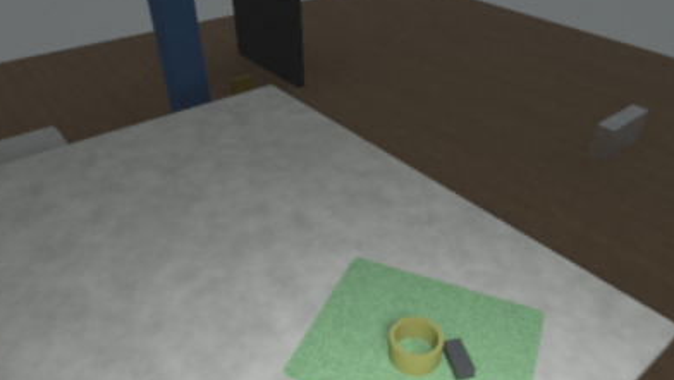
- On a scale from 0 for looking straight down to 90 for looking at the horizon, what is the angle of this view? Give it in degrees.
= 55
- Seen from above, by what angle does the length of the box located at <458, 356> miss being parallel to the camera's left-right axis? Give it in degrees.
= 79
